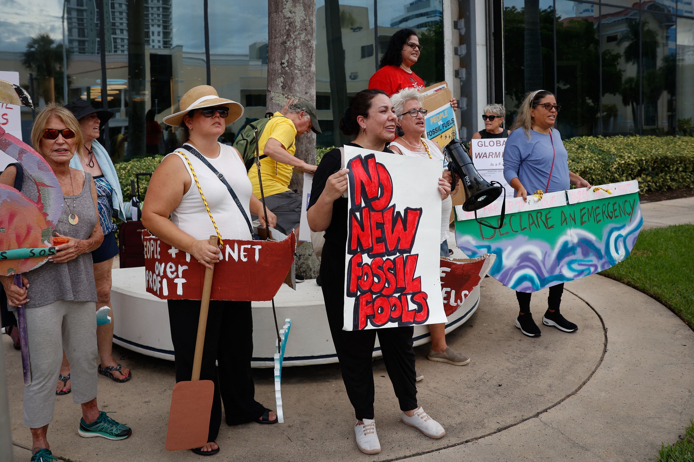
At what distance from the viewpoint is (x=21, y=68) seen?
9203mm

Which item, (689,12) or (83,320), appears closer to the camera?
(83,320)

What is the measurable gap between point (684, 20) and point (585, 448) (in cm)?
2050

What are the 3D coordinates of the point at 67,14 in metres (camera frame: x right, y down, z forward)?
(-4.57, -3.54, 9.45)

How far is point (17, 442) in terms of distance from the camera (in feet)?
10.8

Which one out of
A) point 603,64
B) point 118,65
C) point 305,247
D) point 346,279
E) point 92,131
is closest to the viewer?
point 346,279

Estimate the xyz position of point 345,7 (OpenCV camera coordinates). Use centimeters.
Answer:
(-4, -452, 1173)

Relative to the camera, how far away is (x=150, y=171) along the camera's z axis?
8.41 metres

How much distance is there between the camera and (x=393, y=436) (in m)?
3.26

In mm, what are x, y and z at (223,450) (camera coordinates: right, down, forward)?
(-671, 1192, 3137)

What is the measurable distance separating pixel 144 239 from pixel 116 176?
4.06 ft

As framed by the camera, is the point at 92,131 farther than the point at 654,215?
No

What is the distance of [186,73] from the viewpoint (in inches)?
411

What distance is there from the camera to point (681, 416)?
3.36 metres

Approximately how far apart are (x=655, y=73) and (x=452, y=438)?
61.4ft

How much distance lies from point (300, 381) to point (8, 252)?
2067 mm

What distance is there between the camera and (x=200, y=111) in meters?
2.96

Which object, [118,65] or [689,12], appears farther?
[689,12]

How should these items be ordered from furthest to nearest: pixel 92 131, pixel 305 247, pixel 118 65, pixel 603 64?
pixel 603 64 > pixel 118 65 > pixel 305 247 > pixel 92 131

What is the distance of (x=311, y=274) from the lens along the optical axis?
17.0 feet

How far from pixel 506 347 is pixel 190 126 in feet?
9.69

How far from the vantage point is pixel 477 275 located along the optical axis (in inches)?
161

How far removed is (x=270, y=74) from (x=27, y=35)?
623 centimetres
